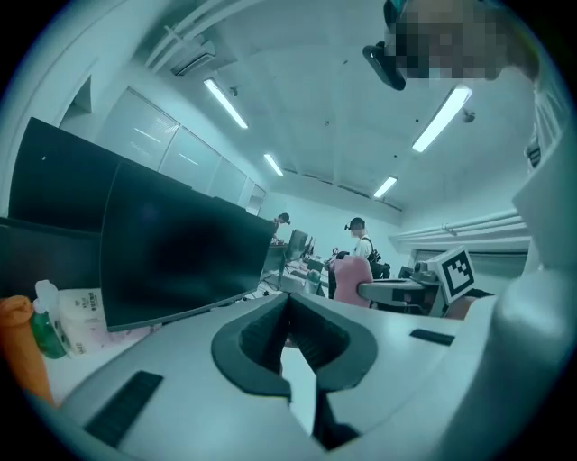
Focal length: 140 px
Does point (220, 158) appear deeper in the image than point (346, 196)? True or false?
false
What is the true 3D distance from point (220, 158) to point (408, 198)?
19.5 ft
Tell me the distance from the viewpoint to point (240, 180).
12.8 ft
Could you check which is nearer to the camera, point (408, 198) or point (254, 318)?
point (254, 318)
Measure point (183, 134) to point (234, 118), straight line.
3.4 ft
